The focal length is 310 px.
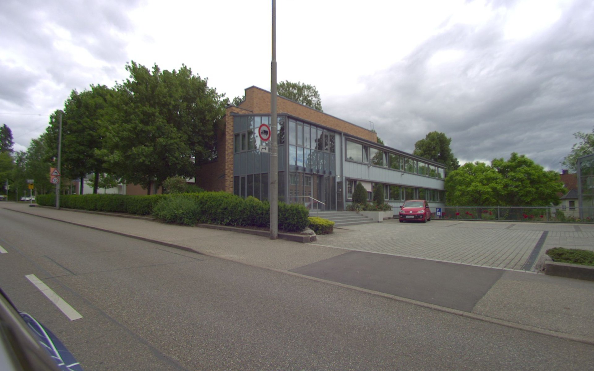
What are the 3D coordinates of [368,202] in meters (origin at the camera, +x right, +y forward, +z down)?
(5.51, 22.30, 1.25)

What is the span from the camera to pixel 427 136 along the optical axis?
2268 inches

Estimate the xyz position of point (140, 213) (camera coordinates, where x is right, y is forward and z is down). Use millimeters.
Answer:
(-9252, 18851, 1748)

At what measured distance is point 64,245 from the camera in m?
8.44

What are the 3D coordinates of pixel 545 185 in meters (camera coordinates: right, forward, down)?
(29.48, 35.90, 0.17)

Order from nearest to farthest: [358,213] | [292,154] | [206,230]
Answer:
[206,230], [292,154], [358,213]

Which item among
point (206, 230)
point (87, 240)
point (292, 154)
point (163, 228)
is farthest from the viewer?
point (292, 154)

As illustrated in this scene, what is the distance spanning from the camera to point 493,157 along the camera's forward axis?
40.4 meters

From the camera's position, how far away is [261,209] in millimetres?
11726

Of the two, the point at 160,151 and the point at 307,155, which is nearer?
the point at 307,155

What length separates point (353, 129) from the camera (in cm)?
3392

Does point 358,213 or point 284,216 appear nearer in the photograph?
point 284,216

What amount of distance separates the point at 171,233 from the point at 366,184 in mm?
17342

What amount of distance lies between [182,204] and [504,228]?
51.9 ft

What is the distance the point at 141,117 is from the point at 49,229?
10.7 m

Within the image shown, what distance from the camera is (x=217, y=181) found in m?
25.6

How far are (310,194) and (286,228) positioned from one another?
9.17 metres

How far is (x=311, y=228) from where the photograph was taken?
12.3 m

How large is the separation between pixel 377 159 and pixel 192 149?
16.8 metres

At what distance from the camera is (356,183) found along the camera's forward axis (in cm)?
2390

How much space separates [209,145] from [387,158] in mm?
16508

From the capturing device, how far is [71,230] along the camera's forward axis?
1187 centimetres

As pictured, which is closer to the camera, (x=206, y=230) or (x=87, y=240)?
(x=87, y=240)
